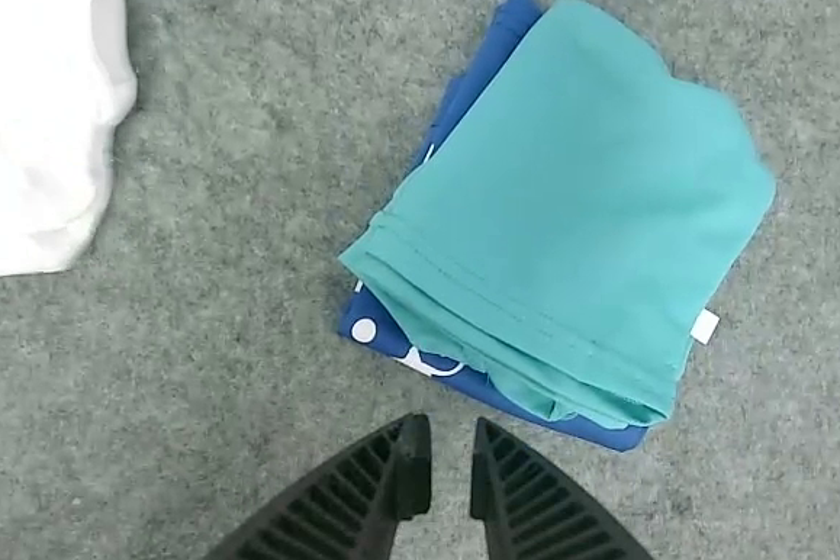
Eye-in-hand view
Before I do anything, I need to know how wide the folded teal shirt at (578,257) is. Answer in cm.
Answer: I'd say 14.2 centimetres.
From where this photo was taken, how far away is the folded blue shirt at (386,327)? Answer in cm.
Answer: It's 27.4 centimetres away.
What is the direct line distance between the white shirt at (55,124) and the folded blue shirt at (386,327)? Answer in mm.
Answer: Roughly 145 millimetres.
